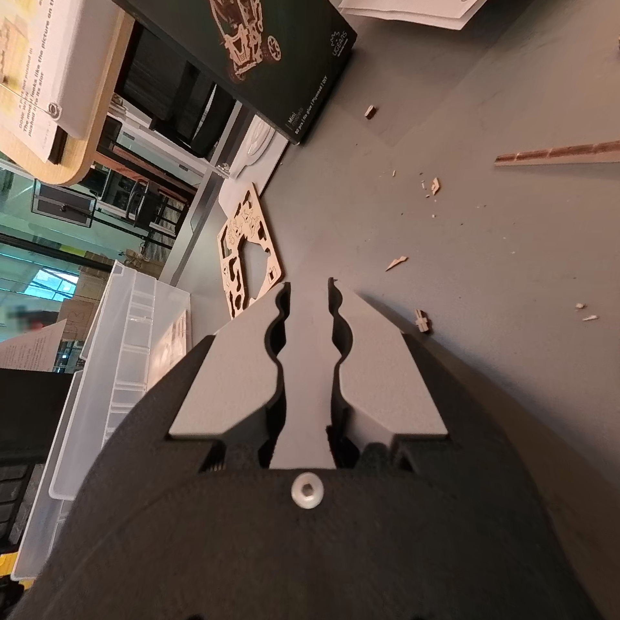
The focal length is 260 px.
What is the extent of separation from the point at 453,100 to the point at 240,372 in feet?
0.572

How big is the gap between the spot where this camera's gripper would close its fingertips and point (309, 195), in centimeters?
11.0

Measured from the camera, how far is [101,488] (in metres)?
0.053

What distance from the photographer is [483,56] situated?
0.132 m

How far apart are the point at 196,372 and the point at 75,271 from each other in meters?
5.291

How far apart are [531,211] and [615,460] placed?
0.084 m

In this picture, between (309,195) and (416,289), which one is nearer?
(416,289)

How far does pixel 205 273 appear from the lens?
38.4cm

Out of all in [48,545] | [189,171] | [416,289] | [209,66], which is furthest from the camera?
[189,171]

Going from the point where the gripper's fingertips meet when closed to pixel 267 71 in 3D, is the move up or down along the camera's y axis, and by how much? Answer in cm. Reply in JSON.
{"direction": "up", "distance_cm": 18.3}

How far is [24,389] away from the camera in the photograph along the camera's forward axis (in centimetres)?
41.4

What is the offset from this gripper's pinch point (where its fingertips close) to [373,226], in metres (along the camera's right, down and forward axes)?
(0.038, -0.036, 0.007)

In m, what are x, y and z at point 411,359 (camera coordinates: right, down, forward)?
(0.033, 0.016, 0.084)

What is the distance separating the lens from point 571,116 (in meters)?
0.098

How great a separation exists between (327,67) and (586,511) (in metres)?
0.310

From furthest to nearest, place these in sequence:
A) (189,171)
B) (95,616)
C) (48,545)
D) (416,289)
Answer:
(189,171) > (48,545) > (416,289) > (95,616)

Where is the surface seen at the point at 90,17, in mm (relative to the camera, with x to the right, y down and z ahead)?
(-169, -225, 201)

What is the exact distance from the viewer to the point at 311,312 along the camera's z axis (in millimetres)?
181

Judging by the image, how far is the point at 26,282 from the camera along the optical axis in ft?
12.944

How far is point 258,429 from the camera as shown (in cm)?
6.9

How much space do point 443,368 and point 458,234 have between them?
0.070m

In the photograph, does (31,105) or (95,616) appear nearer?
(95,616)

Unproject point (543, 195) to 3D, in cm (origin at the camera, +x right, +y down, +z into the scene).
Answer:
(8.8, -4.3, 9.8)

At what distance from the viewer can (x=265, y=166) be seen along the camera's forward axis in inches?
12.07

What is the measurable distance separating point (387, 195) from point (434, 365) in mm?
116

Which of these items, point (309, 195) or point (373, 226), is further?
point (309, 195)

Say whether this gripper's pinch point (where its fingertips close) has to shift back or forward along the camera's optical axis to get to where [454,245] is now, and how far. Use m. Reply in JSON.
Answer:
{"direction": "back", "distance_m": 0.033}
